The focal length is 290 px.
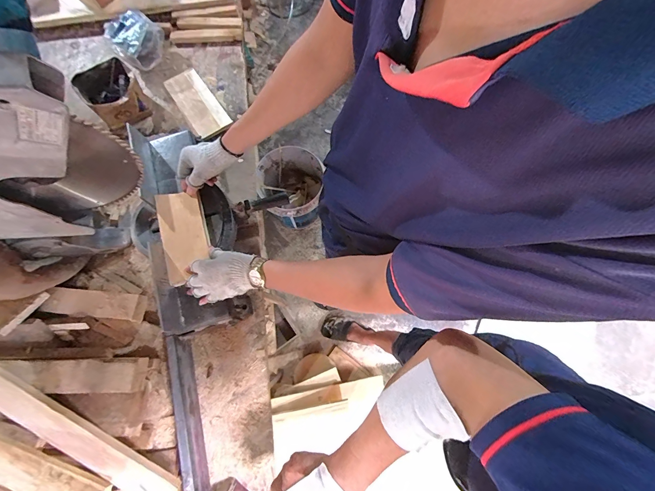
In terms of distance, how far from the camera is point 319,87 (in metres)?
0.465

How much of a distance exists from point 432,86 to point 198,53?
2.786 feet

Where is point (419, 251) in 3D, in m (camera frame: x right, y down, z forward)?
(0.092, 0.006, 0.290)

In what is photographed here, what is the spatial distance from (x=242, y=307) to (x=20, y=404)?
15.24 inches

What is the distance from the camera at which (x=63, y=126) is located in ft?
0.973

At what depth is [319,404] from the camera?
1.141m

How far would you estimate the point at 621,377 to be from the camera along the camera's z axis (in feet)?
4.222

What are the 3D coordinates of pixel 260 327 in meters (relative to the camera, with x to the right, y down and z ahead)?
(-0.148, 0.182, 0.638)

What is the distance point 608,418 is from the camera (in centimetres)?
33.2

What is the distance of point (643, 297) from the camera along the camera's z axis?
14.3 centimetres

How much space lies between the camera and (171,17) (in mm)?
770

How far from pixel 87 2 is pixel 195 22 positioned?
0.268m

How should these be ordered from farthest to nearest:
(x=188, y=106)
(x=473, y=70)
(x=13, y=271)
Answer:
(x=188, y=106)
(x=13, y=271)
(x=473, y=70)

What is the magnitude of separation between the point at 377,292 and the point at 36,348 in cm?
67.2

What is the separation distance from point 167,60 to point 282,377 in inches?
47.05

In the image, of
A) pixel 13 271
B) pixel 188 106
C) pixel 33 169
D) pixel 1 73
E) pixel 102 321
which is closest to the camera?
pixel 1 73

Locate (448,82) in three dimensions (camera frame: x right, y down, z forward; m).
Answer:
(0.065, -0.088, 0.158)

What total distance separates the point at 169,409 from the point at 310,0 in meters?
2.040

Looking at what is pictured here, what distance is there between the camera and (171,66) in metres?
0.766

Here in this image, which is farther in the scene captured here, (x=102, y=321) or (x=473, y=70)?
(x=102, y=321)

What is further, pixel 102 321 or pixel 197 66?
pixel 197 66

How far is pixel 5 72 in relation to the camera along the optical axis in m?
0.248

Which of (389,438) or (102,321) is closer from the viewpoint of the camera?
(389,438)
